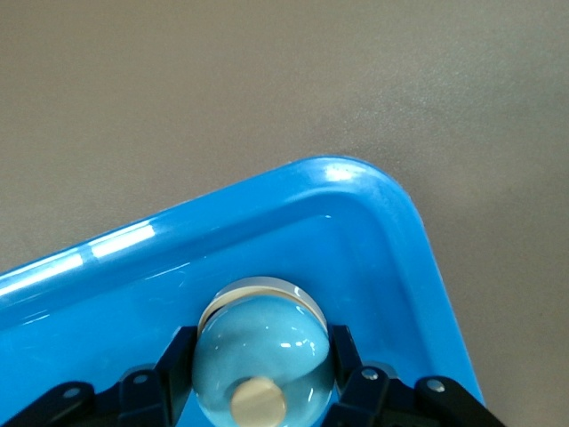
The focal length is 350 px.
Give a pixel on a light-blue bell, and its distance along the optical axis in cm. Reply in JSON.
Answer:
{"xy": [262, 351], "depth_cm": 11.9}

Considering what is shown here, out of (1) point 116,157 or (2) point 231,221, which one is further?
(1) point 116,157

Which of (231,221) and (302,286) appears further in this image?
(302,286)

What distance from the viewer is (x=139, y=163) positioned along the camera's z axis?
0.521ft

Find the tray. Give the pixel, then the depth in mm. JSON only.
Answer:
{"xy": [356, 178], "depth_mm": 124}

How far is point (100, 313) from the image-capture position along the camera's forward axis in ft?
0.529

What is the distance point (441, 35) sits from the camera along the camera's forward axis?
5.97 inches

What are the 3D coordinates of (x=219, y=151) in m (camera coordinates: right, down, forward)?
(-0.031, -0.029, 0.158)

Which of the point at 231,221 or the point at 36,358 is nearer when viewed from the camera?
the point at 231,221

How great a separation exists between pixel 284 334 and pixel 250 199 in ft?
0.163

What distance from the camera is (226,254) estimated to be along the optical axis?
0.158 meters

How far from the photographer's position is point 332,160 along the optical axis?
12.4 cm

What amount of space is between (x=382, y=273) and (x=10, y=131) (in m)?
0.181

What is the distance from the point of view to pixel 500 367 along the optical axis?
16.1 centimetres

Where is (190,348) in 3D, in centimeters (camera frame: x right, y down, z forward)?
(-3.9, 5.5, 14.1)

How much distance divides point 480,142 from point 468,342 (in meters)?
0.093

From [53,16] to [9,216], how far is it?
95mm

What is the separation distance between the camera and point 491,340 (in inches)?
6.31

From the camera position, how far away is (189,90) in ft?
0.512
